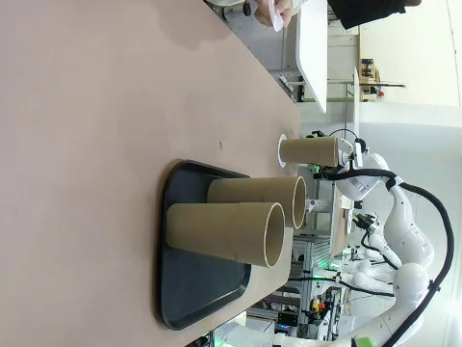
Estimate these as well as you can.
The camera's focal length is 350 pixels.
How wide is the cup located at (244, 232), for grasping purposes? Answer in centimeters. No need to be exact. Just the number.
7
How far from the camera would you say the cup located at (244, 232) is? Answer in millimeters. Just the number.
427
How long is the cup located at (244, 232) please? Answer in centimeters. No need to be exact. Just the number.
17
